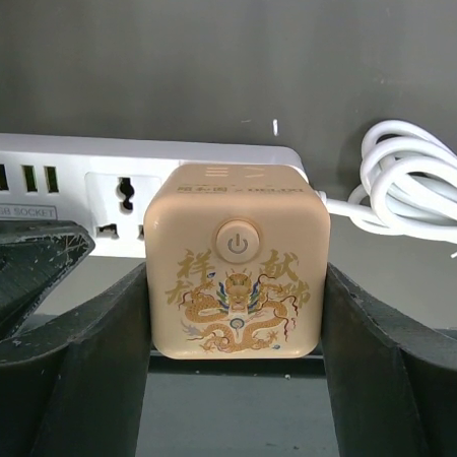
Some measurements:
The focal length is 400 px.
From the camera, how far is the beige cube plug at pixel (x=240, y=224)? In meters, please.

Close to 0.12 m.

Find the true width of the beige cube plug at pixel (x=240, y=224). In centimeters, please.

Roughly 6 cm.

